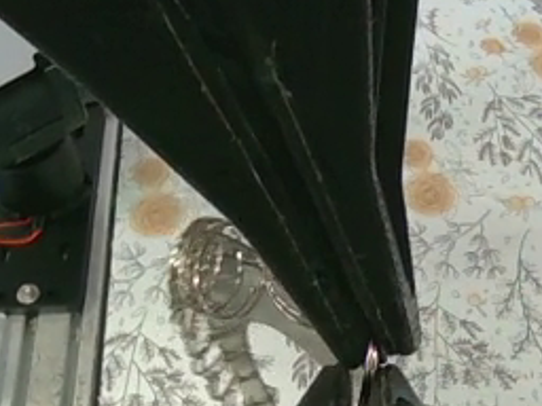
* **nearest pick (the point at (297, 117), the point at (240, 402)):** The point at (297, 117).
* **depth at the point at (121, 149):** 66.3 cm.
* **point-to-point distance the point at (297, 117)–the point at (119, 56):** 2.3 cm.
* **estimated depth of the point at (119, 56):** 10.1 cm.
